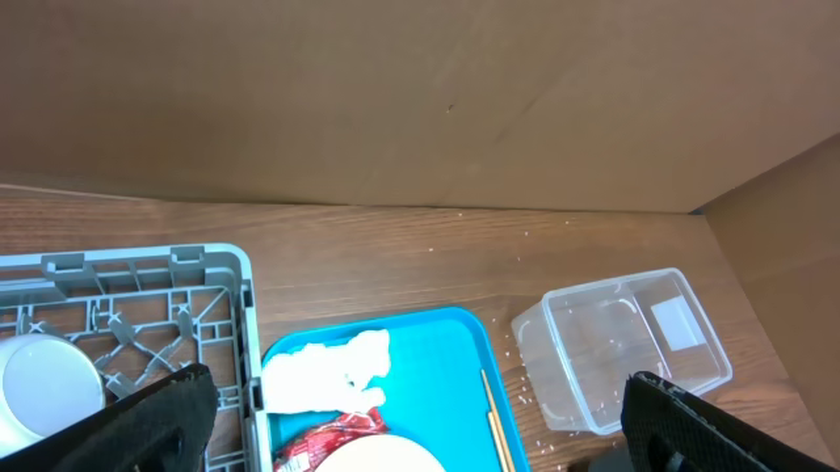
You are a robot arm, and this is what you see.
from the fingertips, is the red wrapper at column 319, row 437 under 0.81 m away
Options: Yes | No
Yes
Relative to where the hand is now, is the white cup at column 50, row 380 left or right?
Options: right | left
left
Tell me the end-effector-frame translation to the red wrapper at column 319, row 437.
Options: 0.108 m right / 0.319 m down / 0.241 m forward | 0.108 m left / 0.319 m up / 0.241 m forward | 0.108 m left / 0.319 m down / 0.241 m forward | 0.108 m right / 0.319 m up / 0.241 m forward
0.108 m left / 0.319 m down / 0.241 m forward
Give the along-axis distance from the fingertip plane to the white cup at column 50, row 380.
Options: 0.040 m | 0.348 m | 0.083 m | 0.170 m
0.170 m
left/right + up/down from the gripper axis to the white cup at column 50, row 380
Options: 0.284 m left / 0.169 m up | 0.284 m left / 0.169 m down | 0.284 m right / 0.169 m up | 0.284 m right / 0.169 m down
0.284 m left / 0.169 m down
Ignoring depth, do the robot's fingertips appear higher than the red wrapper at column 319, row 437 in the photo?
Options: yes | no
yes
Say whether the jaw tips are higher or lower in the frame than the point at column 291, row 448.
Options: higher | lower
higher
